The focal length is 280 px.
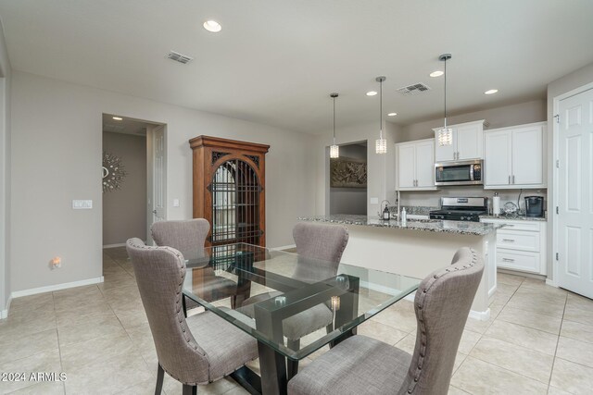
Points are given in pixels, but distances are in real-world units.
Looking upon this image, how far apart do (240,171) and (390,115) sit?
282 centimetres

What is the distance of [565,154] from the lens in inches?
134

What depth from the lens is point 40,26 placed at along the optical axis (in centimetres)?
236

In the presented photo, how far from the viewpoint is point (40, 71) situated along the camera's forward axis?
3.22 m

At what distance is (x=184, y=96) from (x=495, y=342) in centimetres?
452

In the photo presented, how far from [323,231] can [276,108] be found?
111 inches

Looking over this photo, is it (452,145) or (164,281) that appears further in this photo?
(452,145)

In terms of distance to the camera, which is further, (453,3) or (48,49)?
(48,49)

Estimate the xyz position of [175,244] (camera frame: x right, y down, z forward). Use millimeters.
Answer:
(-1108, 433, 2541)

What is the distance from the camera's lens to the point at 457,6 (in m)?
2.11

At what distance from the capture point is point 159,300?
43.8 inches

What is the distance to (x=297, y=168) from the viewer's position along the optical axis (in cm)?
617

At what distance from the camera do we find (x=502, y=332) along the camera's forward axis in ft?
7.92

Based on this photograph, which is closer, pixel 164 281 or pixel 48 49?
pixel 164 281

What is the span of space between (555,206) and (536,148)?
3.08 ft

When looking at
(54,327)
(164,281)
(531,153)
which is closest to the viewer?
(164,281)

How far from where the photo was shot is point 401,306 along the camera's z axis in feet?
9.82

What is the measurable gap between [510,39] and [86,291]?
17.4ft

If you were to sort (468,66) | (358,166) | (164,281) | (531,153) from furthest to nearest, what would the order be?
(358,166)
(531,153)
(468,66)
(164,281)

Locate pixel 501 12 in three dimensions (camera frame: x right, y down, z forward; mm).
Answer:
(1607, -1451, 2172)

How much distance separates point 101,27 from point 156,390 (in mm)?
2795

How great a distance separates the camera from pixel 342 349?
1.29 metres

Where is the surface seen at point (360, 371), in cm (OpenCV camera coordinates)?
(26, 71, 113)
